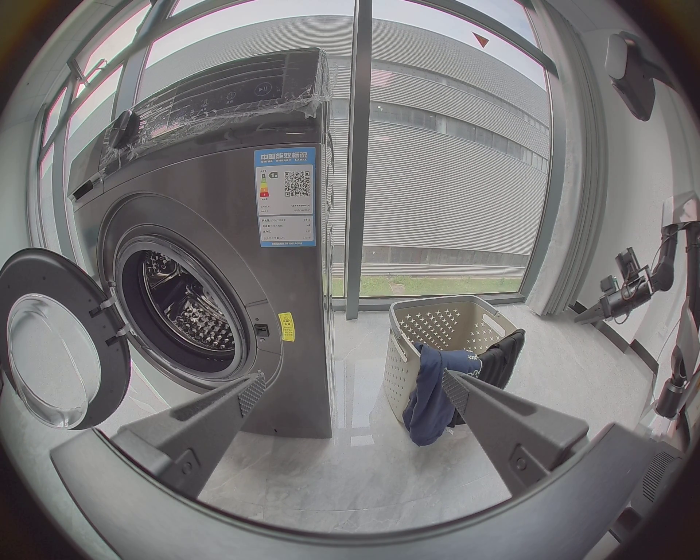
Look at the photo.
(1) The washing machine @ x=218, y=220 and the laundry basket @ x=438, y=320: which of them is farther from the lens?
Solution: laundry basket
